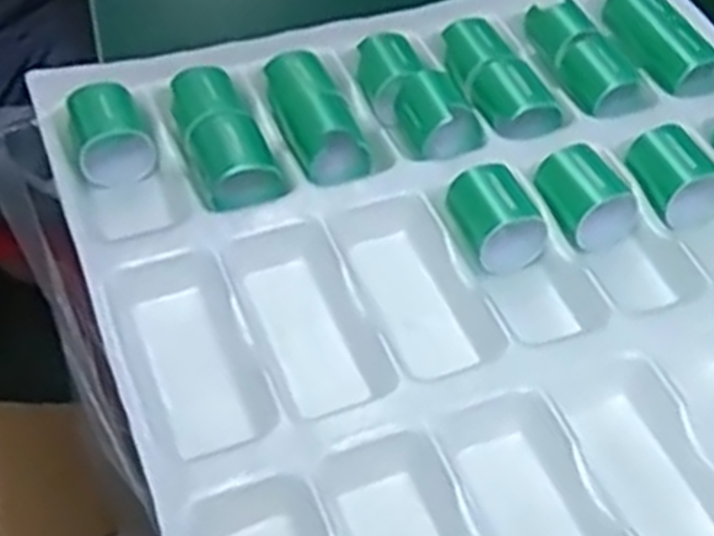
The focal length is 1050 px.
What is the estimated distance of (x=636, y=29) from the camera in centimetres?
51.1

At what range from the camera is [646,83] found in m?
0.478

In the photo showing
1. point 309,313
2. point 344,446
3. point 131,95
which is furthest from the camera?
point 131,95

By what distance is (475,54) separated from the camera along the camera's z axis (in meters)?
0.482

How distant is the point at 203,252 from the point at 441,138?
0.117 m

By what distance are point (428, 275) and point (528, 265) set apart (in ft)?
0.137

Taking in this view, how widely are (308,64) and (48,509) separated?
572mm

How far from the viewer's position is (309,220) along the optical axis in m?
0.426

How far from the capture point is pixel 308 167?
44.1cm

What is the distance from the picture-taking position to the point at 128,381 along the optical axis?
37.9cm

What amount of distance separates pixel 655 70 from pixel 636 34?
0.021m

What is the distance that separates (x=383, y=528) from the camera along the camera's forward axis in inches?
13.97

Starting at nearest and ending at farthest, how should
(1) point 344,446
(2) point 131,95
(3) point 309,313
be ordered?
1. (1) point 344,446
2. (3) point 309,313
3. (2) point 131,95

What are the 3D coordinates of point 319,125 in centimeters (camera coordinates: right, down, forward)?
(-1.4, -5.8, 44.2)

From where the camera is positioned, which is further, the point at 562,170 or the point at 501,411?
the point at 562,170

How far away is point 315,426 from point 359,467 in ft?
0.066

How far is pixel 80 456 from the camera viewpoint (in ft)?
3.007

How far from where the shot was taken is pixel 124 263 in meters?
0.413

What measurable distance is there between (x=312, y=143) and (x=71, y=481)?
571 millimetres

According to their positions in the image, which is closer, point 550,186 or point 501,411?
point 501,411

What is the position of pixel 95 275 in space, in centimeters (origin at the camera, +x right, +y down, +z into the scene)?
(-9.8, 0.3, 41.1)

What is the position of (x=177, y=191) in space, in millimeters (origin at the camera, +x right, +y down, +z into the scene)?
(-72, -31, 441)

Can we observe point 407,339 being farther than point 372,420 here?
Yes
